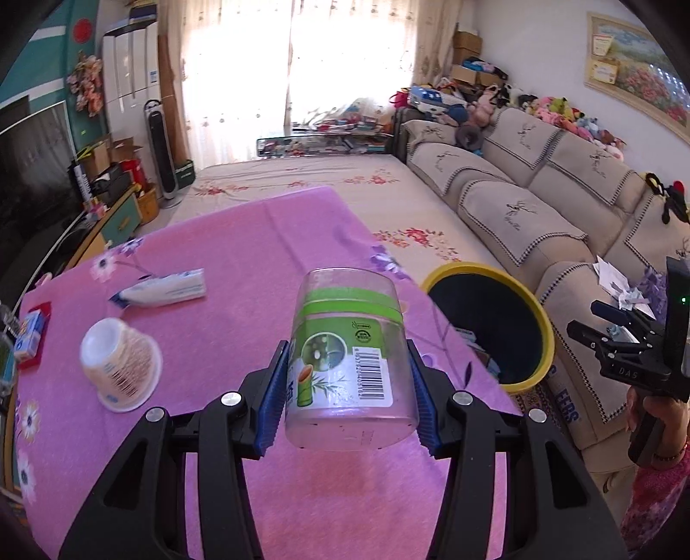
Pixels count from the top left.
> Horizontal direction for moving the printed label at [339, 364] to the paper cup? (left/right)
left
> Would the printed label be narrow enough to fit between fingers spread 2 cm apart? (yes/no)
no
> In camera depth, does carrying the paper cup to the printed label take it farther from the lens or closer to the lens?
closer
